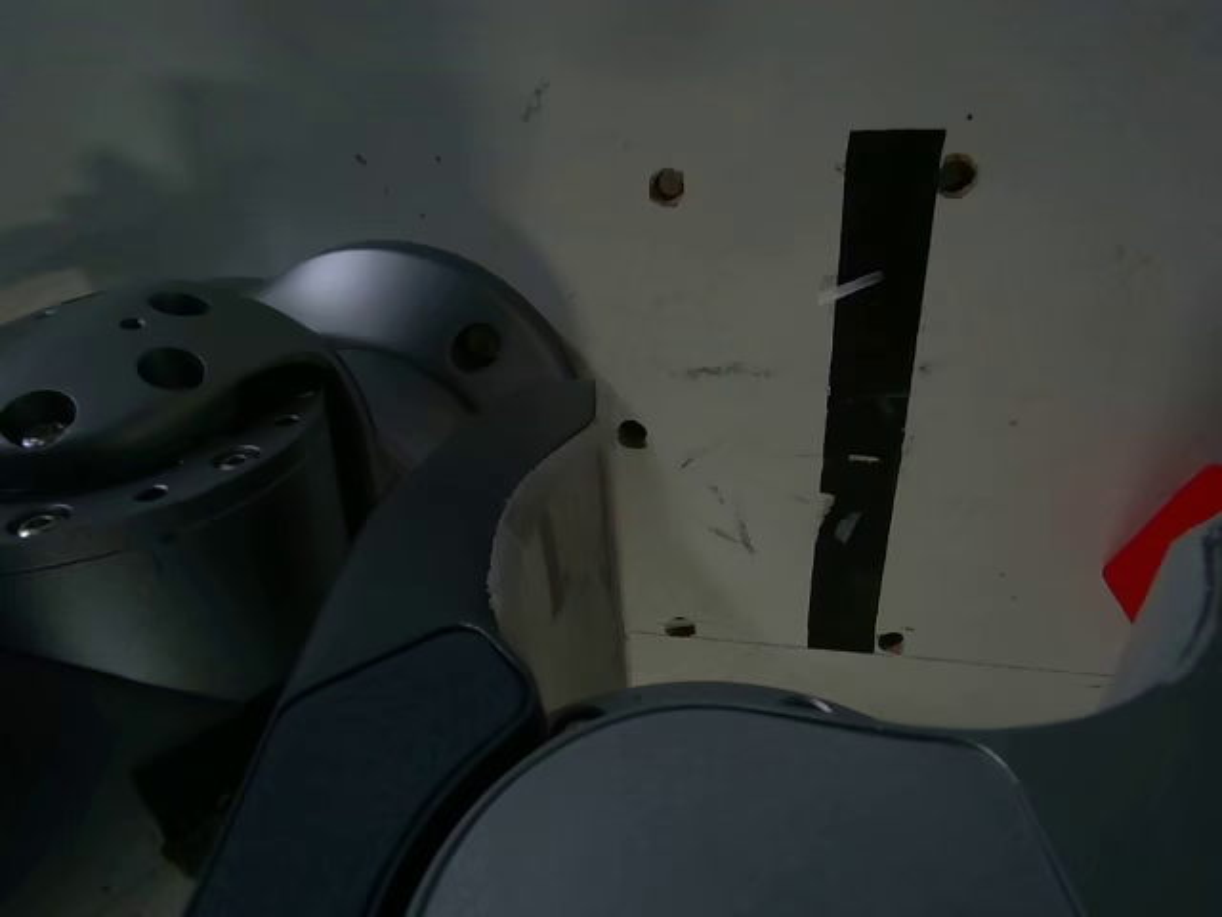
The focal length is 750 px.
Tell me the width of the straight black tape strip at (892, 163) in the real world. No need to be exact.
Close to 0.02 m.
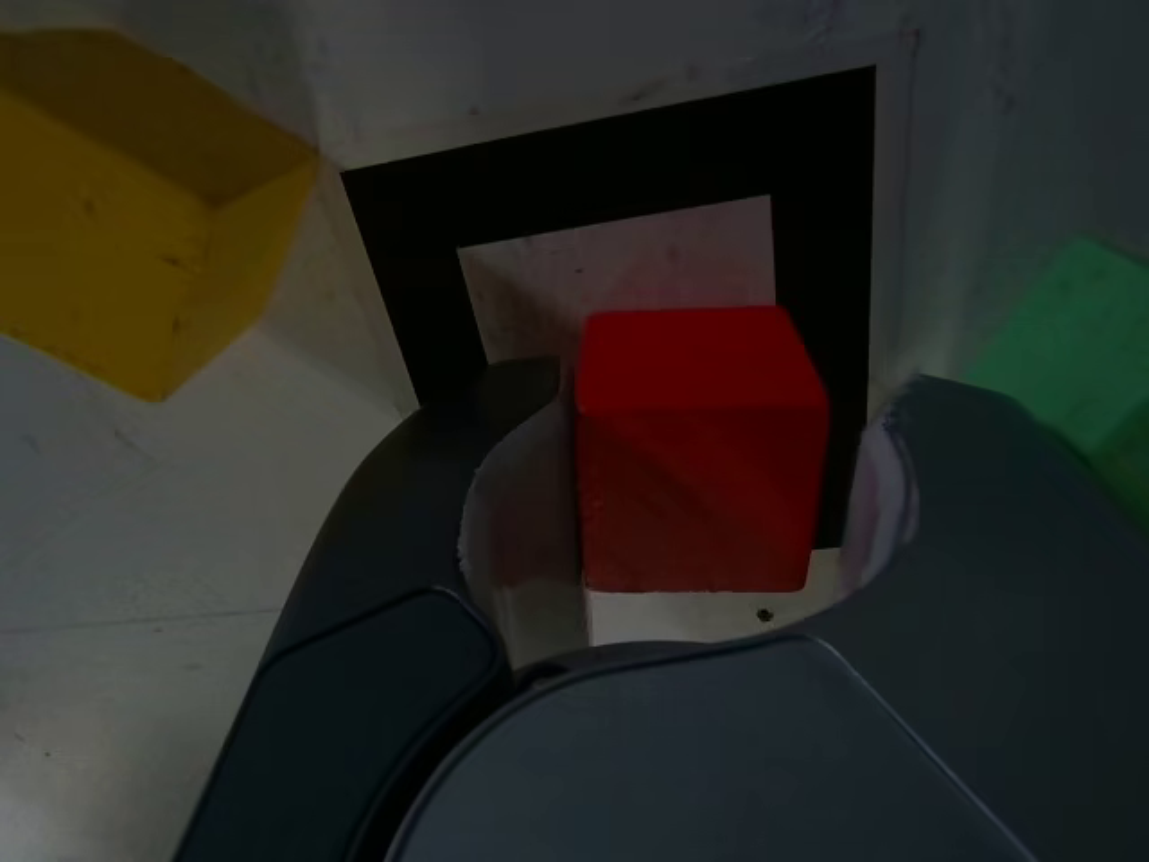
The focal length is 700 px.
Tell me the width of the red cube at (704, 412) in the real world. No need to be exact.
Close to 0.04 m.
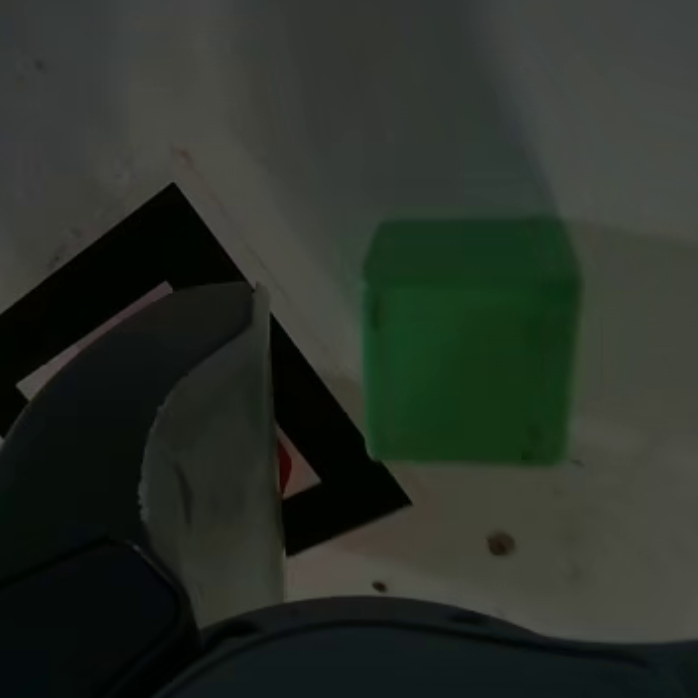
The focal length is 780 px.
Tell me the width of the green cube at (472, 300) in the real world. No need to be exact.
Close to 0.04 m.
